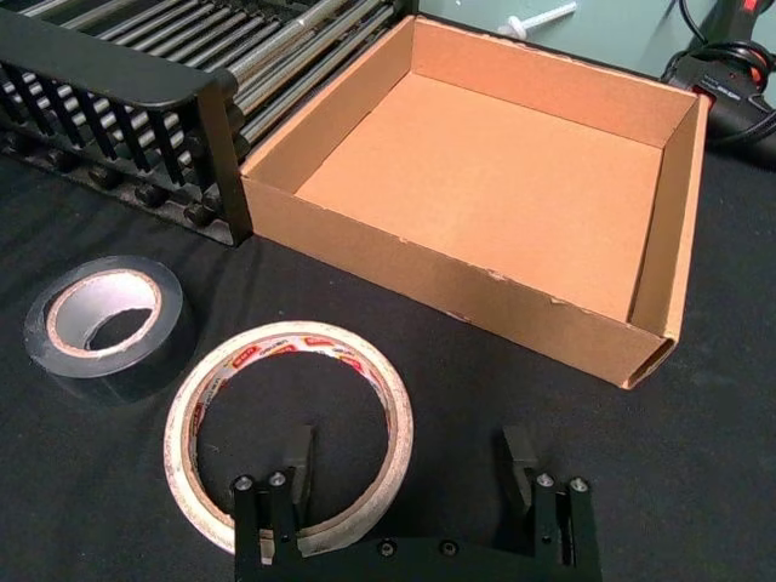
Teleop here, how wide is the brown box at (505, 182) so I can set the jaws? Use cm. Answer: Roughly 20.2 cm
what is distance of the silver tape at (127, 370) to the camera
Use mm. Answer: Roughly 173 mm
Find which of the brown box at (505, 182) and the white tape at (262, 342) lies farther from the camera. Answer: The brown box
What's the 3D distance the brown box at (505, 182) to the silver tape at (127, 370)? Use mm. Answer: Roughly 220 mm
